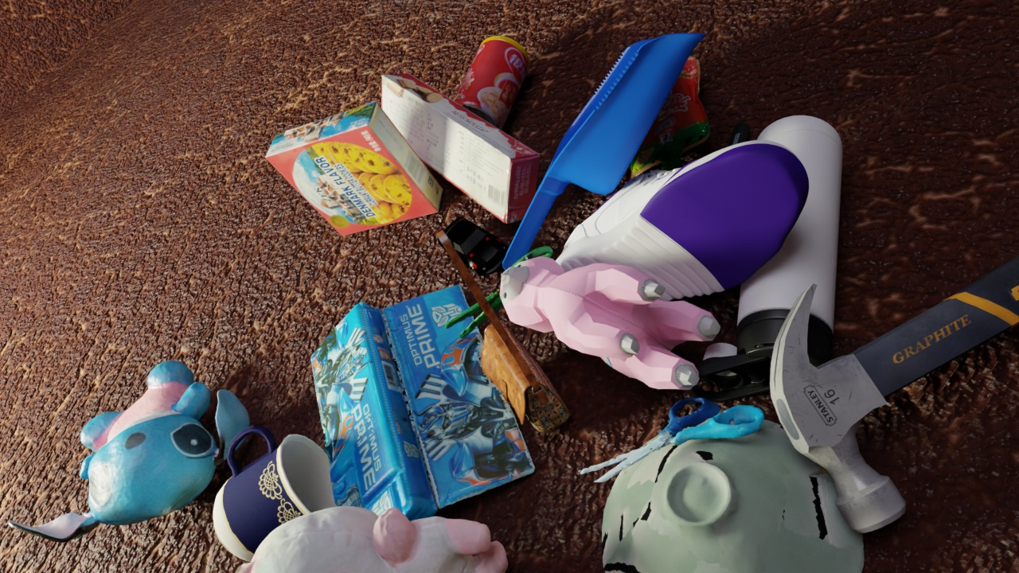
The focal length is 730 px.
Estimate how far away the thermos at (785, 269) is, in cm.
56.2
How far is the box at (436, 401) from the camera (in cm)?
65.0
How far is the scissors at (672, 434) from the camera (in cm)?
49.4
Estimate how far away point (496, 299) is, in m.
0.658
